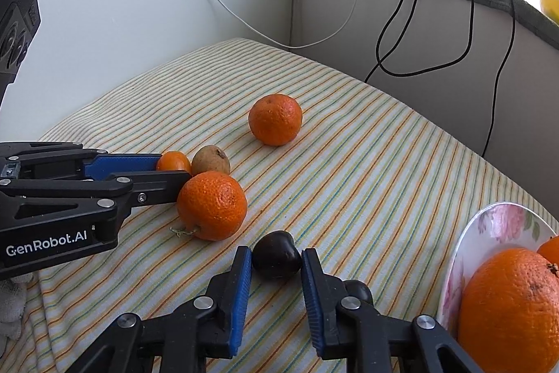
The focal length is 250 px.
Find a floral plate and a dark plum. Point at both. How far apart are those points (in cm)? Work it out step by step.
Floral plate: pixel (489, 228), depth ≈ 10.9 cm
Dark plum: pixel (276, 255), depth ≈ 11.4 cm
Offset in the image plane ≈ 12.9 cm
Depth offset = 11.4 - 10.9 = 0.5 cm
Total distance = √(offset in the image plane² + depth offset²) = √(12.9² + 0.5²) = 12.9 cm
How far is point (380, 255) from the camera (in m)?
0.131
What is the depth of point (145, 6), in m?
0.213
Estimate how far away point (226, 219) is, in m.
0.121
